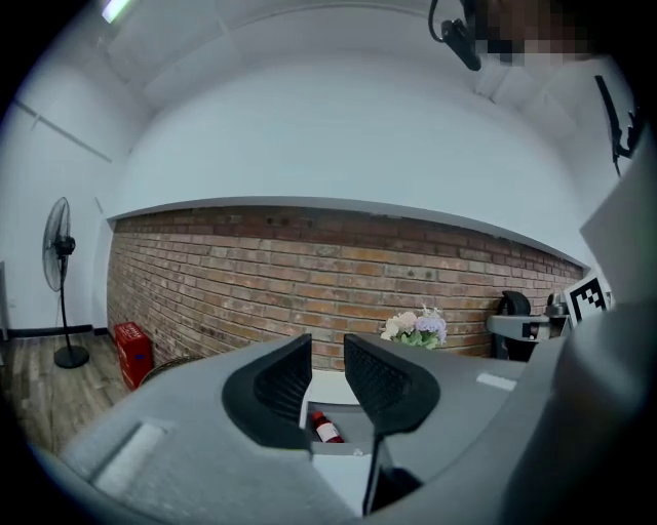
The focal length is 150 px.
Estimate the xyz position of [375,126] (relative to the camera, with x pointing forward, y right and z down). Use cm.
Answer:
(54.3, 20.9, -59.6)

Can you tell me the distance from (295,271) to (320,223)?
0.778ft

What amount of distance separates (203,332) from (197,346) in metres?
0.107

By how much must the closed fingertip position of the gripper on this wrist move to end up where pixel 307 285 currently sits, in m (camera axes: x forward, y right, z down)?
(0.522, -0.093, 0.051)

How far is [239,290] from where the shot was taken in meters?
0.650

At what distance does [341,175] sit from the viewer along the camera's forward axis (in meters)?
0.528

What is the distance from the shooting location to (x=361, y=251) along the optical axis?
2.080 feet

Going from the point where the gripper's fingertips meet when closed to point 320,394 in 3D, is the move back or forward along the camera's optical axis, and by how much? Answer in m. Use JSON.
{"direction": "forward", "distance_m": 0.237}

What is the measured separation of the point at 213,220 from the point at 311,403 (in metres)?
0.920

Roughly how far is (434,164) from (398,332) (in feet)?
2.249

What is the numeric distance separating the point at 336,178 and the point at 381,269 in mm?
397

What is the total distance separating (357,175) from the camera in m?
0.523

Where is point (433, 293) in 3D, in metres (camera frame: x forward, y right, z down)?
(0.585, 0.457, 0.144)

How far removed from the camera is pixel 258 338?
613mm

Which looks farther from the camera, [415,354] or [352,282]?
[352,282]

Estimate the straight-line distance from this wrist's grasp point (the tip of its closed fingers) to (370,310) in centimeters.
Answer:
53.6

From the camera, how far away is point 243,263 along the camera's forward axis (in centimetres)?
66.7

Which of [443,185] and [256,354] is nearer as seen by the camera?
[256,354]

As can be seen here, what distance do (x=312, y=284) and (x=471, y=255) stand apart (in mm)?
769

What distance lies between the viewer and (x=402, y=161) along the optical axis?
514 mm

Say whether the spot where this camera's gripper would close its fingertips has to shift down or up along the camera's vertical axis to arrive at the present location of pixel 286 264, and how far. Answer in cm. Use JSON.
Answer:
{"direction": "up", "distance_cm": 3.8}

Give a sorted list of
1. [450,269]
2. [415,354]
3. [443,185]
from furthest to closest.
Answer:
[450,269] > [443,185] > [415,354]

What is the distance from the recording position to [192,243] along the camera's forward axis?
71.1 centimetres

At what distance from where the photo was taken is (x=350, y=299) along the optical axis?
611mm

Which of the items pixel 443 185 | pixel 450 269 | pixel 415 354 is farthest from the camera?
pixel 450 269

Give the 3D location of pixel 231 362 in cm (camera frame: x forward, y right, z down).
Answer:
(5.3, -4.2, 4.4)

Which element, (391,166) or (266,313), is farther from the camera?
(266,313)
